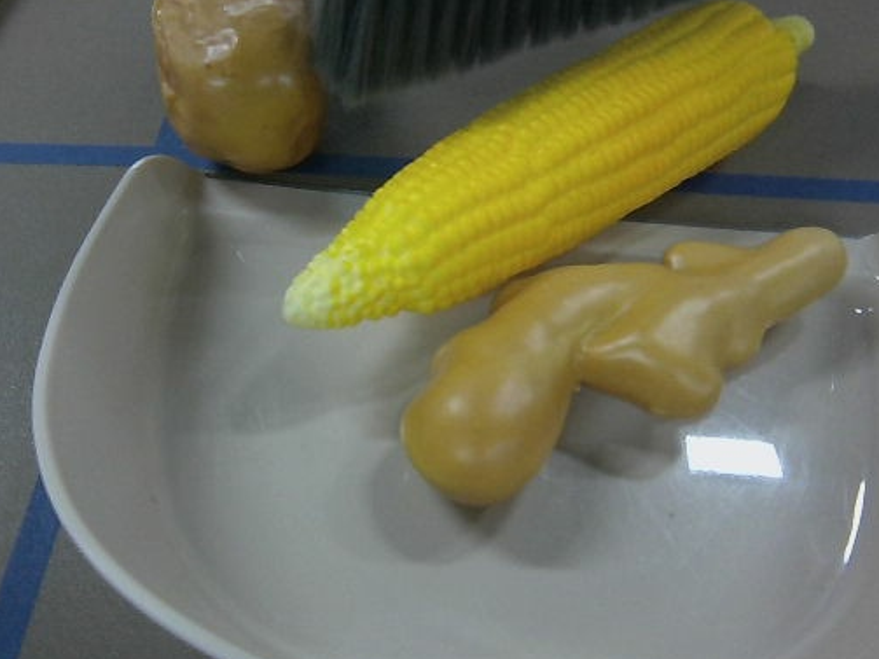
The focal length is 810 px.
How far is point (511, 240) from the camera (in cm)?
21.6
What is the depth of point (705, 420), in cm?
22.3
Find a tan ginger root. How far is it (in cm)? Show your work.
Pixel: (650, 334)
Edge pixels: (402, 437), (842, 246)
Apparent span = √((842 − 402)² + (437 − 246)²) = 480 px
Real span ≈ 12.5 cm
Depth = focal length × real span ÷ apparent span = 810 × 12.5 ÷ 480 = 21.1 cm
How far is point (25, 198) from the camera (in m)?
0.275
